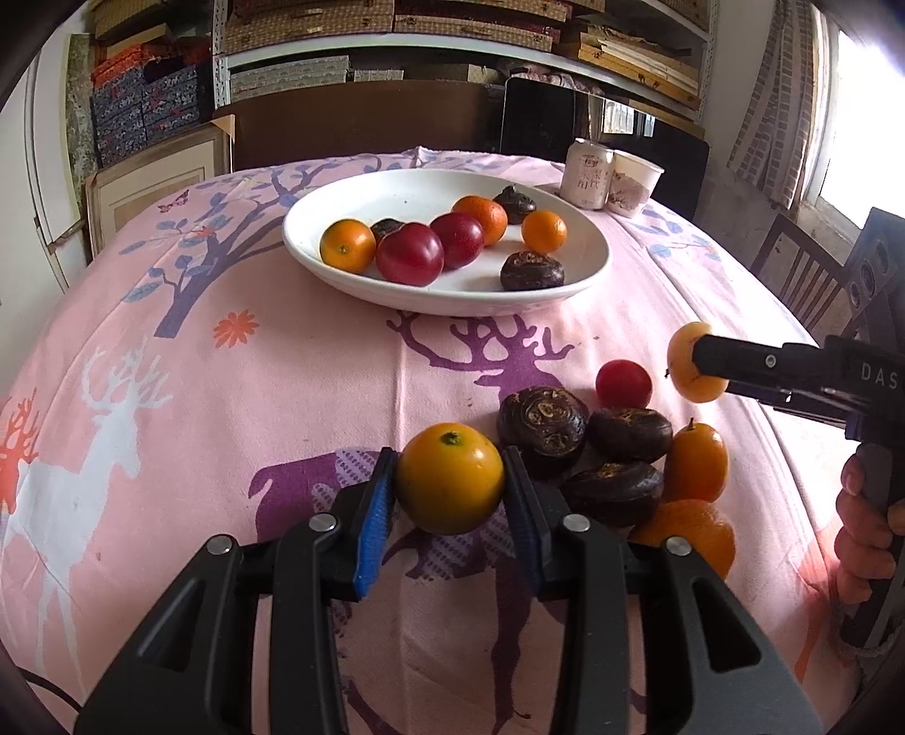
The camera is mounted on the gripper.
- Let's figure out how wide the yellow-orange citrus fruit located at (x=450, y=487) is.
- 3.4 centimeters
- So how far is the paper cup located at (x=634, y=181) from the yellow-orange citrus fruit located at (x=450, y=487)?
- 45.4 centimeters
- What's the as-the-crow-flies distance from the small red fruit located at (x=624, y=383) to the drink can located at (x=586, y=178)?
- 34.0 centimeters
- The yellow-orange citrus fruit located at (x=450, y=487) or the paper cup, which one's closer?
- the yellow-orange citrus fruit
